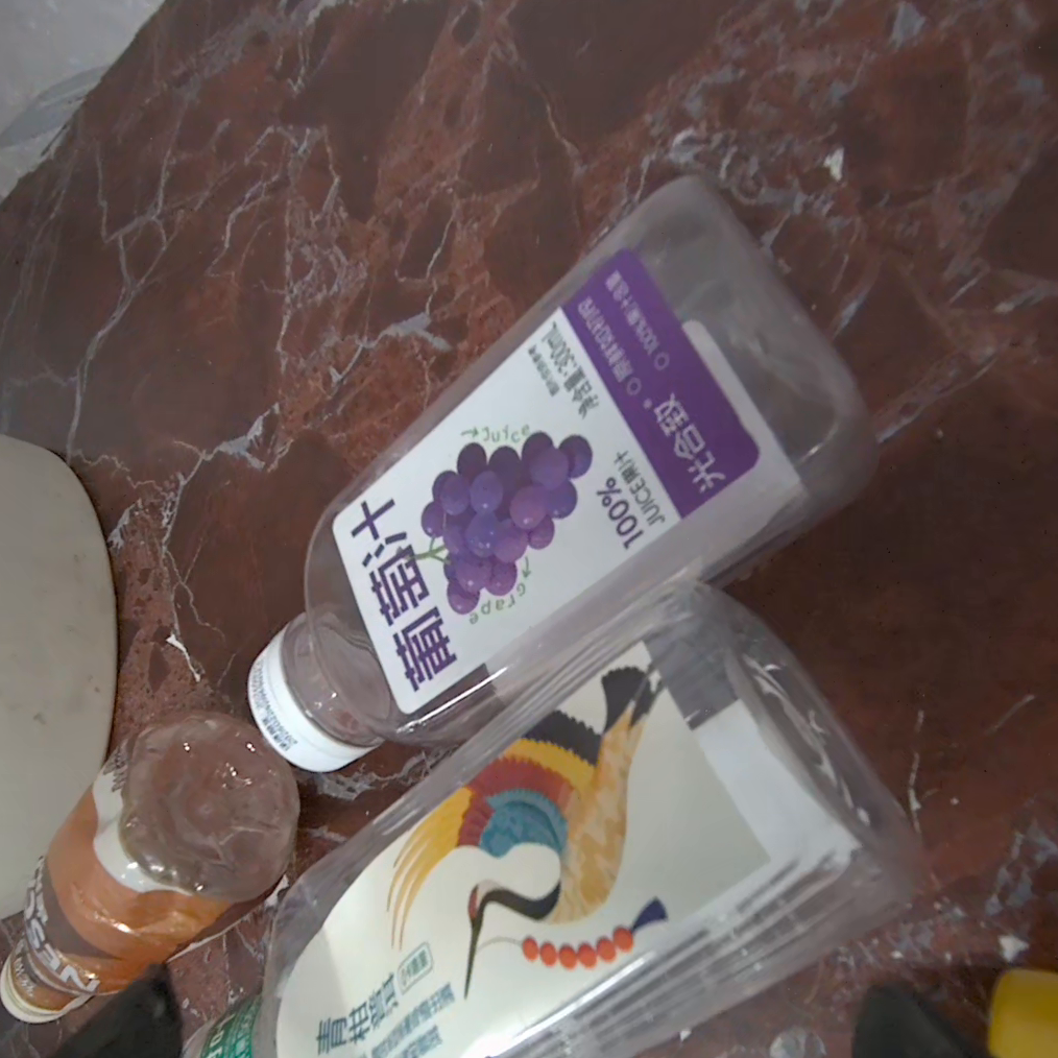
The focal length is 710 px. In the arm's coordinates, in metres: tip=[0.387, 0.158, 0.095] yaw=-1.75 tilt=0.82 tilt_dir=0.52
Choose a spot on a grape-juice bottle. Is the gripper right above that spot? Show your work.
Grape-juice bottle: at (573, 488)
Spot straight below the gripper: (575, 964)
Offset right in the image: about -0.011 m
Offset up in the image: about 0.080 m
Image right, in the arm's axes = (cos(yaw), sin(yaw)) = (cos(-1.75), sin(-1.75)) = (-0.178, -0.984)
Image up, in the arm's axes = (-sin(yaw), cos(yaw)) = (0.984, -0.178)
Move = offset right * image right + offset up * image up = -0.011 * (-0.178, -0.984) + 0.080 * (0.984, -0.178) = (0.081, -0.003) m
Goal = tip + move = (0.387, 0.158) + (0.081, -0.003) = (0.468, 0.155) m
Distance to move = sqrt(0.081^2 + (-0.003)^2) = 0.081 m
Lined up (within 0.02 m)? 0.081 >= 0.02, so no
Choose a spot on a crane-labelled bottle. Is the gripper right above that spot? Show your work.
Crane-labelled bottle: at (562, 900)
Spot straight below the gripper: (575, 964)
Offset right in the image: about -0.002 m
Offset up in the image: about 0.009 m
Image right, in the arm's axes = (cos(yaw), sin(yaw)) = (cos(-1.75), sin(-1.75)) = (-0.178, -0.984)
Image up, in the arm's axes = (-sin(yaw), cos(yaw)) = (0.984, -0.178)
Move = offset right * image right + offset up * image up = -0.002 * (-0.178, -0.984) + 0.009 * (0.984, -0.178) = (0.009, 0.000) m
Goal = tip + move = (0.387, 0.158) + (0.009, 0.000) = (0.396, 0.158) m
Distance to move = sqrt(0.009^2 + 0.000^2) = 0.009 m
Lined up (within 0.02 m)? 0.009 < 0.02, so yes
